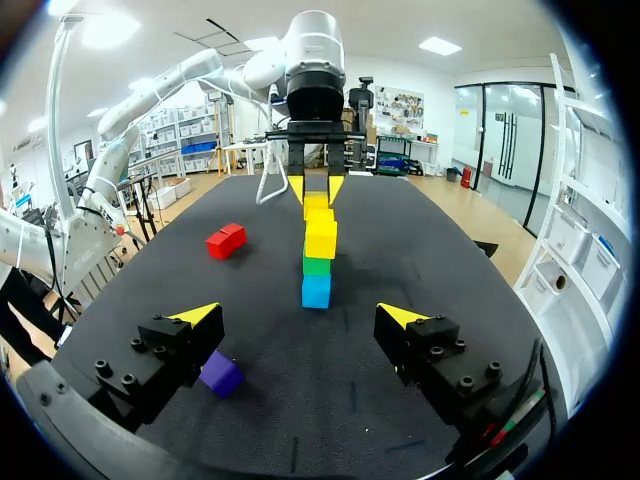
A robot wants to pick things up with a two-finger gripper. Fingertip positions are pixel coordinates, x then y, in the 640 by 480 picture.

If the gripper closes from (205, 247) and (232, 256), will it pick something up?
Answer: Yes

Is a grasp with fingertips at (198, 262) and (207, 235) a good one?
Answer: No

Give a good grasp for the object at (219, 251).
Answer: [[208, 258], [247, 234]]

